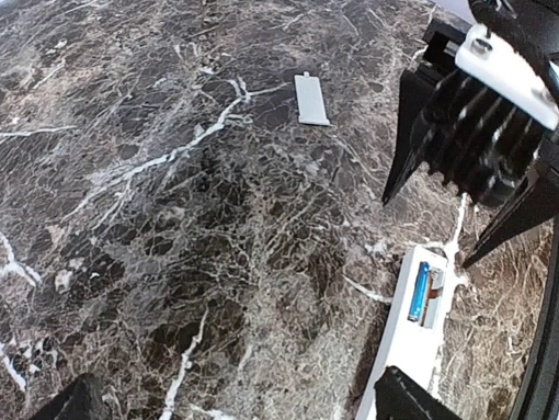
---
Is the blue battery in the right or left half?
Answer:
right
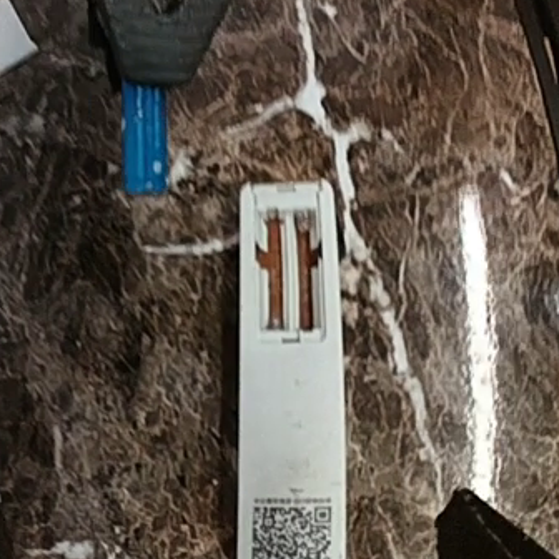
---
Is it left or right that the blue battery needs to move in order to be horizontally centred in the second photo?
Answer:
right
